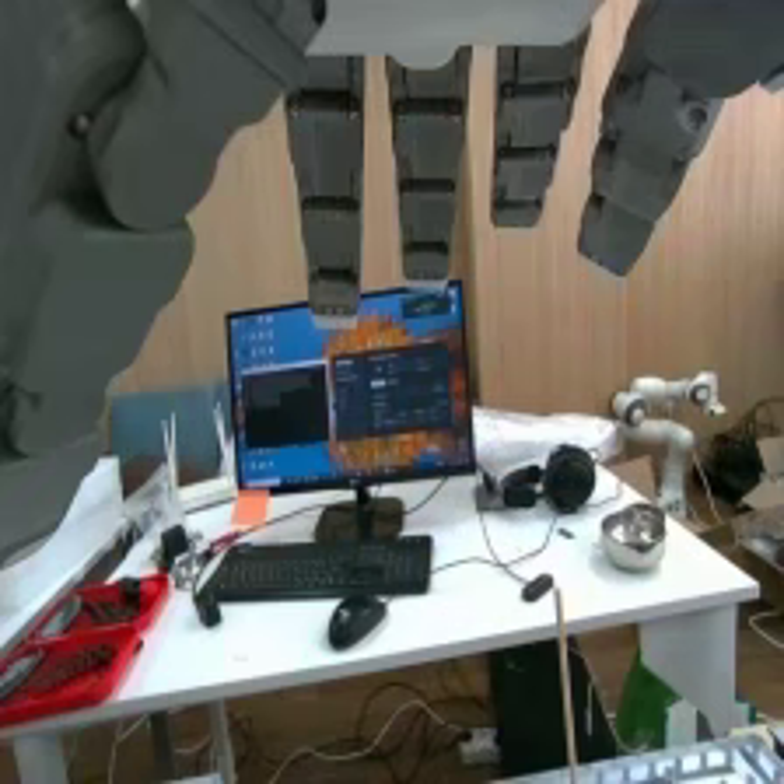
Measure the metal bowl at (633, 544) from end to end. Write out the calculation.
Actual size ≈ 10.8 cm
Endpoints: (633, 505), (633, 568)
Apparent size = 568 − 505 = 63 px
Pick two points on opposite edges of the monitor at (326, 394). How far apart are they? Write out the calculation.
Actual size ≈ 54.5 cm
Endpoints: (231, 404), (468, 380)
Apparent size = √((468 − 231)² + (404 − 380)²) = 238 px
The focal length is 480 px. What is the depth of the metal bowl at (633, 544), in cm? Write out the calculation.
Depth = focal length × actual size / apparent size = 480 × 10.8 / 63 = 82.3 cm
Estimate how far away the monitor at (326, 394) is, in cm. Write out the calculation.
Depth = focal length × actual size / apparent size = 480 × 54.5 / 238 = 109.9 cm
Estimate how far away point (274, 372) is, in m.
1.100
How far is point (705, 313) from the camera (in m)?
2.815
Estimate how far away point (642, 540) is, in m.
0.823
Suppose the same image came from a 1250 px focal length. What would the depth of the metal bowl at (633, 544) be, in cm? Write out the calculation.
Depth = focal length × actual size / apparent size = 1250 × 10.8 / 63 = 214.3 cm
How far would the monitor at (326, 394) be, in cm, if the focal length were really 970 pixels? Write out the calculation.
Depth = focal length × actual size / apparent size = 970 × 54.5 / 238 = 222.1 cm
